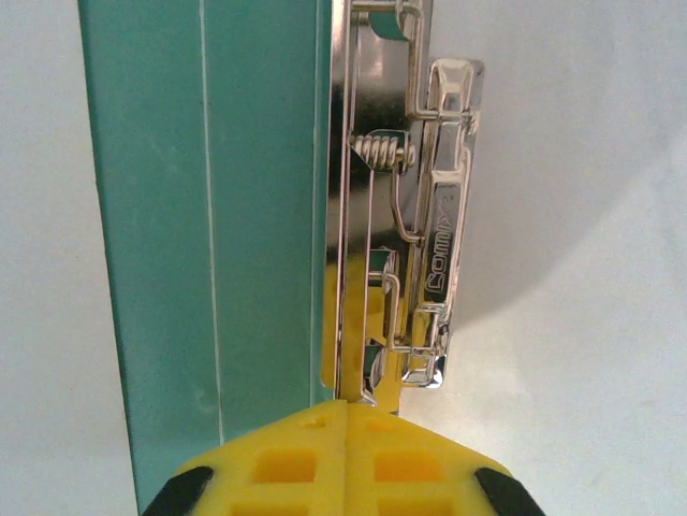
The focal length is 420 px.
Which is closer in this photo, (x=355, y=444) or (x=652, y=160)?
(x=355, y=444)

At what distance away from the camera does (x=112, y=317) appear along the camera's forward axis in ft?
0.269

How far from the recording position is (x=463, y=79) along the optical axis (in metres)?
0.073

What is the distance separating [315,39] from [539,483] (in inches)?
4.80

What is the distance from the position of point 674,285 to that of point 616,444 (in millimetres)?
46

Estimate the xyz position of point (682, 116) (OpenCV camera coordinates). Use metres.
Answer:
(0.075, -0.032, 0.092)

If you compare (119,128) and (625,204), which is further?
(625,204)

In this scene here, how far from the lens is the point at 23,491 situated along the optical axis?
0.299 ft

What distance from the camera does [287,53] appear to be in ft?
0.237

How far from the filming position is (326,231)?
8.0cm

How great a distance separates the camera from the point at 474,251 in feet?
0.293

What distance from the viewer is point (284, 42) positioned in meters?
0.072

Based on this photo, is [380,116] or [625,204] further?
[625,204]

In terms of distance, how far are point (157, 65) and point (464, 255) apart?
6.7 centimetres

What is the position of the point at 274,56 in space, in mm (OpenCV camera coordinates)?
(-12, -35, 72)

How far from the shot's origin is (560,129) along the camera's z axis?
3.41 inches

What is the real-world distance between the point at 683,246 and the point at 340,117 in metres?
0.090

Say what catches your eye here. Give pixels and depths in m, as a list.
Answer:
- metal clip (429, 215): 0.079 m
